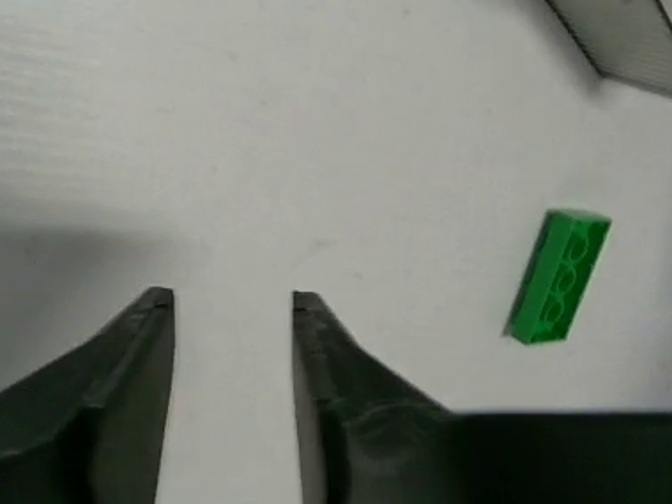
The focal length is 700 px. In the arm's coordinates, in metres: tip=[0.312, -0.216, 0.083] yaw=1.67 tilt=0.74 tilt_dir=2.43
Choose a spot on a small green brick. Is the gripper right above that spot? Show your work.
Small green brick: at (572, 239)
Going straight down, the gripper lands at: (112, 210)
Gap right in the picture ≈ 0.208 m
Gap up in the picture ≈ -0.053 m
Picture right, in the arm's axes = (cos(yaw), sin(yaw)) = (cos(1.67), sin(1.67)) = (-0.099, 0.995)
Picture up, in the arm's axes = (-sin(yaw), cos(yaw)) = (-0.995, -0.099)
Move = gap right × picture right + gap up × picture up = 0.208 × (-0.099, 0.995) + (-0.053) × (-0.995, -0.099) = (0.032, 0.212) m
Target = tip + move = (0.312, -0.216) + (0.032, 0.212) = (0.344, -0.004) m
Length of the move = √(0.032² + 0.212²) = 0.214 m
Lined up (within 0.02 m)? 0.214 ≥ 0.02, so no
